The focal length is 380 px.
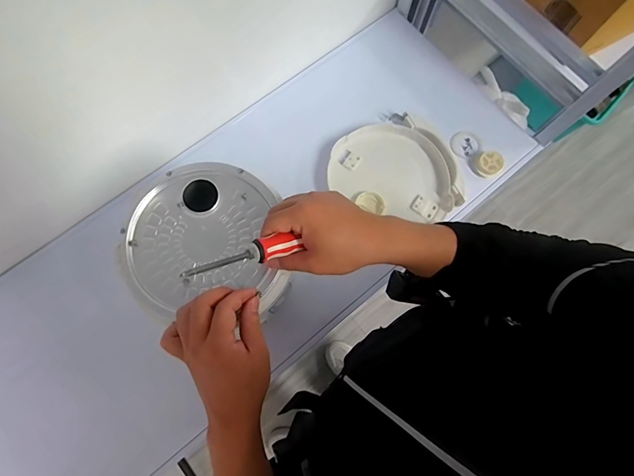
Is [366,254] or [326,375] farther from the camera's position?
[326,375]

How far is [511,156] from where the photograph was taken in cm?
71.7

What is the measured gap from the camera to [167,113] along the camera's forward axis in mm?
745

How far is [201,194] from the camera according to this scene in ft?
1.484

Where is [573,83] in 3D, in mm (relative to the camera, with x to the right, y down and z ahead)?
(428, -257, 627)

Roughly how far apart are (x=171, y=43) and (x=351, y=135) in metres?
0.370

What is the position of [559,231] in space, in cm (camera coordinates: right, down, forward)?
(125.6, -3.3, 194.4)

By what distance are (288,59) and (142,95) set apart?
0.944 ft

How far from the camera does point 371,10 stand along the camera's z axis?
2.312 ft

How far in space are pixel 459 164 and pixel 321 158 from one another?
24.6cm

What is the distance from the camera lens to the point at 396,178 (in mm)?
663

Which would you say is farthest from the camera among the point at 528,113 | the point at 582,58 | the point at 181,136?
the point at 528,113

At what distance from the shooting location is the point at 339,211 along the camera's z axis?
368 mm

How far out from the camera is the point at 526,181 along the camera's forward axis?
189.2 centimetres

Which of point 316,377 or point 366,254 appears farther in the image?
point 316,377

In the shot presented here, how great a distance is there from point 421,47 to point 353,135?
263 mm

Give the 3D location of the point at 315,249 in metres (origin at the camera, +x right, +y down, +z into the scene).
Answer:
(-0.002, 0.011, 0.369)

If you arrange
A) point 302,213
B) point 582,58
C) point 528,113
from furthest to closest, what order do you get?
point 528,113
point 582,58
point 302,213

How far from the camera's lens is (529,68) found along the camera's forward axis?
0.646 metres

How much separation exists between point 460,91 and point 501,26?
12.3 cm

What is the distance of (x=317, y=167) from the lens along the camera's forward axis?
663 mm

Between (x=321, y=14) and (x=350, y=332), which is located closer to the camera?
(x=321, y=14)

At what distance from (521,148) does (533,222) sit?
1482 mm
